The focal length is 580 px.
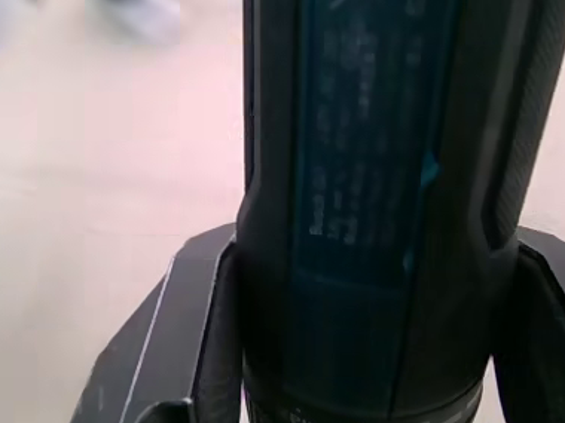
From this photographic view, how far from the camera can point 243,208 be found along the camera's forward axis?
76mm

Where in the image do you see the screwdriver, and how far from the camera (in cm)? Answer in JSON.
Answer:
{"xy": [394, 138], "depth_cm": 5.9}

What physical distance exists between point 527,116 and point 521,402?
1.50 inches

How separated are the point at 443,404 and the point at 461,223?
2.8 cm

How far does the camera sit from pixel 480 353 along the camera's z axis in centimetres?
7.6

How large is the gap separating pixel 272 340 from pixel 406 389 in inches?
0.71

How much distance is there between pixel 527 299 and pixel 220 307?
3.9 centimetres

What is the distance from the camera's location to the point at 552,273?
7.1 centimetres

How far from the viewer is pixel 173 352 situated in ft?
0.207

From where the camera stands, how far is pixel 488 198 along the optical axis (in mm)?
63

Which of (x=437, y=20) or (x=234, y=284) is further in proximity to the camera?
(x=234, y=284)

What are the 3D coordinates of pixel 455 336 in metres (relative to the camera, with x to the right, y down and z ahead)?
(0.021, 0.015, 0.071)

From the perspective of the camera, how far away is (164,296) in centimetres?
7.1

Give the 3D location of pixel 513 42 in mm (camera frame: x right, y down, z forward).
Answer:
(22, -16, 56)

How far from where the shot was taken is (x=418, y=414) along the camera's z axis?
0.077 metres

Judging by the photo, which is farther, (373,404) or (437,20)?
(373,404)

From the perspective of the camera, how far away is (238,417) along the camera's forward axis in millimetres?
82
